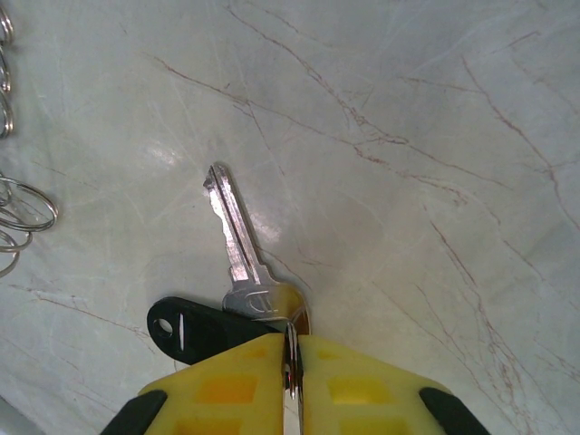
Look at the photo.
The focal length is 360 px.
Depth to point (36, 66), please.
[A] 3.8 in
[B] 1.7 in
[A]
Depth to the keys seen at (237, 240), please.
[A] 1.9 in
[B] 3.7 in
[B]
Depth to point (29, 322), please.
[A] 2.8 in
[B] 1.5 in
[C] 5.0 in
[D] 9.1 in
[C]
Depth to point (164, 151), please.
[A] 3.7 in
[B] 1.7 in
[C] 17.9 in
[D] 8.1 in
[A]
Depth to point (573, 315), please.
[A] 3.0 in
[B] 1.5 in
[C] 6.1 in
[A]
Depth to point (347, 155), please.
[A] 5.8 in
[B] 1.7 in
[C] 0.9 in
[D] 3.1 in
[D]
